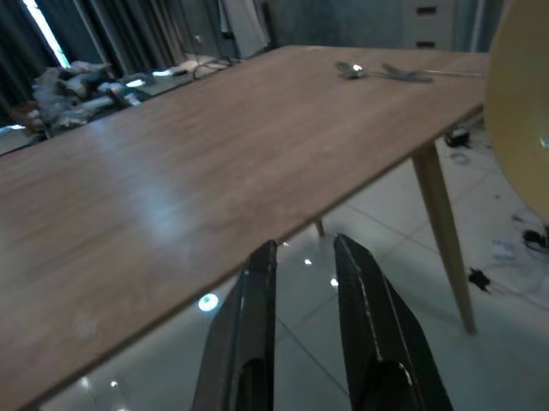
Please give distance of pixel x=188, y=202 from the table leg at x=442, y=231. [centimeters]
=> 48.4 centimeters.
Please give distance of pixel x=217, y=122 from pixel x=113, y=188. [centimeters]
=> 19.2 centimeters.
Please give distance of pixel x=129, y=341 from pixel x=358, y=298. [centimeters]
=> 23.3 centimeters.
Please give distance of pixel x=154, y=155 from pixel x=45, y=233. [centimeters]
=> 17.5 centimeters.
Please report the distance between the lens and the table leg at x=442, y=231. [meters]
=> 0.648 meters.
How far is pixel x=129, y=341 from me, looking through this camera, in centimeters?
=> 25.8 centimeters.
